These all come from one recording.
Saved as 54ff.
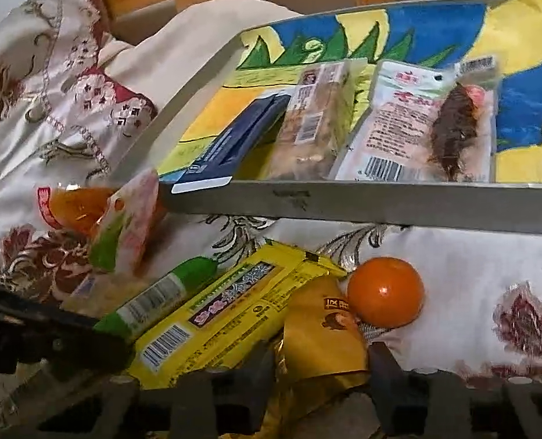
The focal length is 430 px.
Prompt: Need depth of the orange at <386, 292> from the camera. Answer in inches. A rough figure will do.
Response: 7

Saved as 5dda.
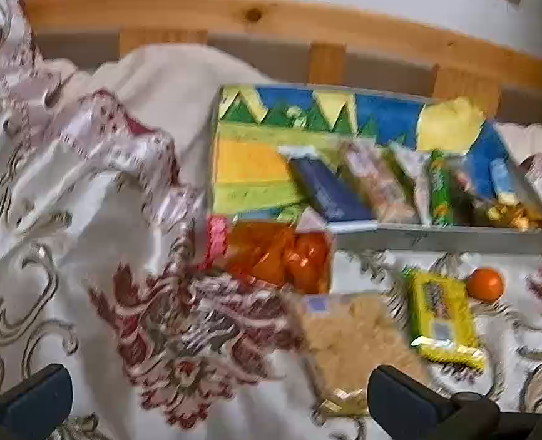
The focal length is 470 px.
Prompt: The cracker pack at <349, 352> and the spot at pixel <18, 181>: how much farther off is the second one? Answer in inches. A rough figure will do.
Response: 2

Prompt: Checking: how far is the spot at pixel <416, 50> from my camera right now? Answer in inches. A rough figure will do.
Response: 23

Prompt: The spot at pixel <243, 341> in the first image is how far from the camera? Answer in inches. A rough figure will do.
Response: 7

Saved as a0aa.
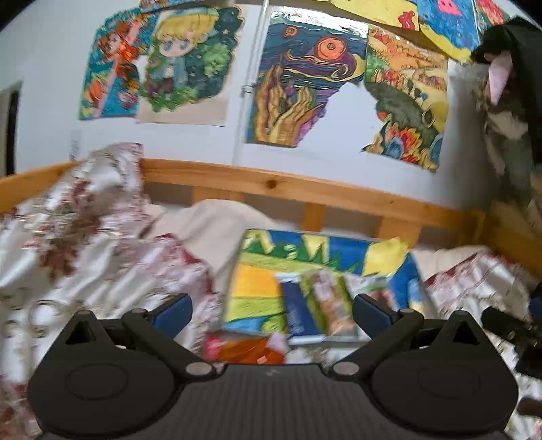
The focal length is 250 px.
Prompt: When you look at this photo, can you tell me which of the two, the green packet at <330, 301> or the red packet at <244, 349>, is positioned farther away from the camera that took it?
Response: green packet

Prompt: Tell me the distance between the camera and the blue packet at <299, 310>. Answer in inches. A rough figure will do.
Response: 14

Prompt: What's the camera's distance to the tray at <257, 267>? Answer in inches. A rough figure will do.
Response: 18

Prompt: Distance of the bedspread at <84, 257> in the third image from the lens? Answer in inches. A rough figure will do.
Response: 12

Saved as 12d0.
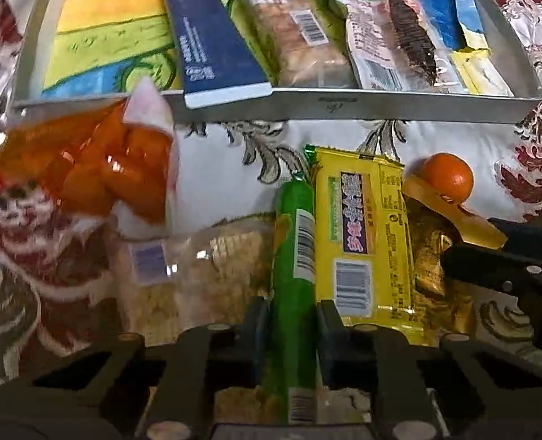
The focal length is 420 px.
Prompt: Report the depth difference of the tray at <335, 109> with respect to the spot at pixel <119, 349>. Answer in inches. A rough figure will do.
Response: 6

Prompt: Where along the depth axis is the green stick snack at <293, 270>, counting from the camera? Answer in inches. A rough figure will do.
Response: 6

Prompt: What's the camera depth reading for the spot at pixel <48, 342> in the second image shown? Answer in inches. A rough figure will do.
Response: 8

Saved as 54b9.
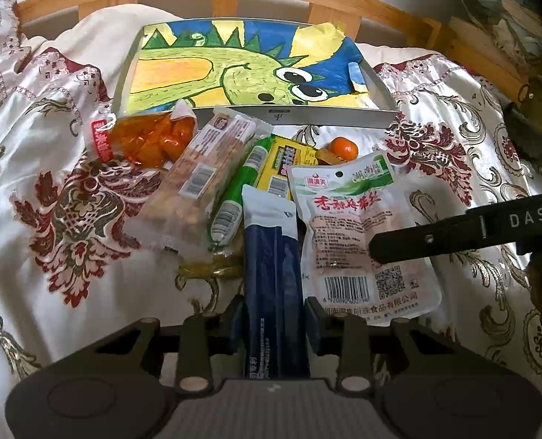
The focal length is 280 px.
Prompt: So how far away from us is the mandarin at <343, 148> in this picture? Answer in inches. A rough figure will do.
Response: 11

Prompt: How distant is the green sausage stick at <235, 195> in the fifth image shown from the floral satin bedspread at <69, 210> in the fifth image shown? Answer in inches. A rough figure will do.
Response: 5

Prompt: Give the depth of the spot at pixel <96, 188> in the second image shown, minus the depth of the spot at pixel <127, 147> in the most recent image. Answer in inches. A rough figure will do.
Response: 5

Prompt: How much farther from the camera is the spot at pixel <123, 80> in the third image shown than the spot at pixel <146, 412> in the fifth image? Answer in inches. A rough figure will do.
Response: 18

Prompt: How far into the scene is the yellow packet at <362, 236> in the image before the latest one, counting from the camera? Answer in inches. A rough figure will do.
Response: 8

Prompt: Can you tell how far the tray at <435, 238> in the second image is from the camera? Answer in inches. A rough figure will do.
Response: 16

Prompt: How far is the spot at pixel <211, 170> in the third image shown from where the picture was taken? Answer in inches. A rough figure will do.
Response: 21

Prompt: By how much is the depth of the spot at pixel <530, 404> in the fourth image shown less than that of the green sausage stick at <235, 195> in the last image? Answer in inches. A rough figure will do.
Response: 5

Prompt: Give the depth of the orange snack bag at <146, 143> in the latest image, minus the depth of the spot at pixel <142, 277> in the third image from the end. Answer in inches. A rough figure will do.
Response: -4

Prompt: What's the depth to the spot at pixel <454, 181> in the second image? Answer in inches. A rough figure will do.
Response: 18

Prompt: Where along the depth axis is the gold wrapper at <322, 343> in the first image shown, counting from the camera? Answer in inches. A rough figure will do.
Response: 6

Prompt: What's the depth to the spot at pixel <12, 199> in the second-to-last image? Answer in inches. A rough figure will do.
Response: 7

